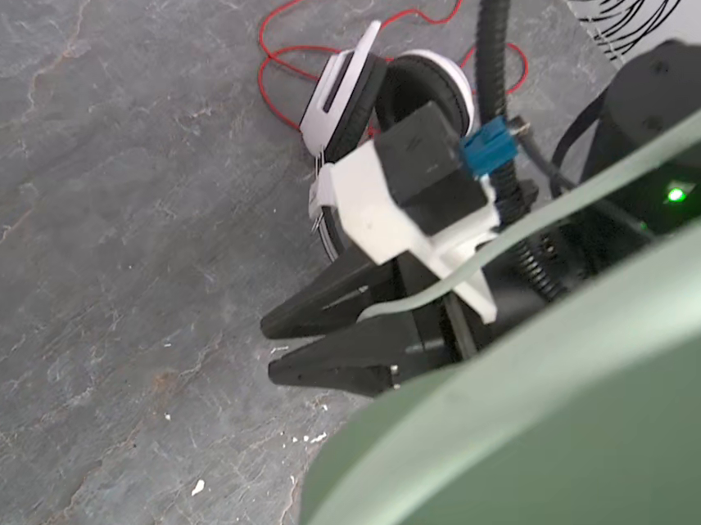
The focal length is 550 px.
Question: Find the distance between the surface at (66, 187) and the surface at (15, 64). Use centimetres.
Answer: They're about 13.8 cm apart.

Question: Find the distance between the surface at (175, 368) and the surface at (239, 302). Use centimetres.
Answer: They're about 7.3 cm apart.

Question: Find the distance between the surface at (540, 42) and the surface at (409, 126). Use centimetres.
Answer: They're about 57.0 cm apart.

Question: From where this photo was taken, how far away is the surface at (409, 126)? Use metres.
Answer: Depth: 0.195 m.

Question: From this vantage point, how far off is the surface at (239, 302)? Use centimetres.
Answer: It's 46.7 cm away.

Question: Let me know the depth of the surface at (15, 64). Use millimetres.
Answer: Somewhere near 492 mm.

